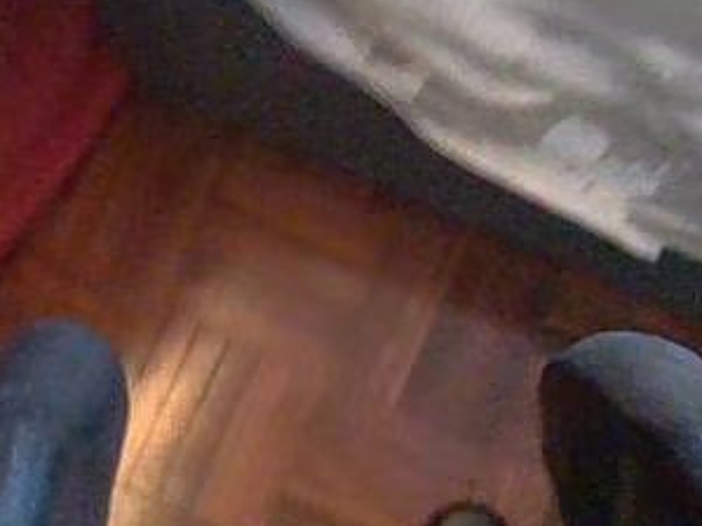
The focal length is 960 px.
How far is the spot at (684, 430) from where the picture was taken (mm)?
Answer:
About 76 millimetres.
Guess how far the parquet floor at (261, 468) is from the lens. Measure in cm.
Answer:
64.7 centimetres or so.
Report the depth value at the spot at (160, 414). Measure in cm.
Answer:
That's 65.1 centimetres.
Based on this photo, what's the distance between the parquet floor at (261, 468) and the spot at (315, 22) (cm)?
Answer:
About 32.1 centimetres apart.
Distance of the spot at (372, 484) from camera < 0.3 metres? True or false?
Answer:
False.
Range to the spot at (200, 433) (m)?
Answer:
Depth: 0.650 metres.
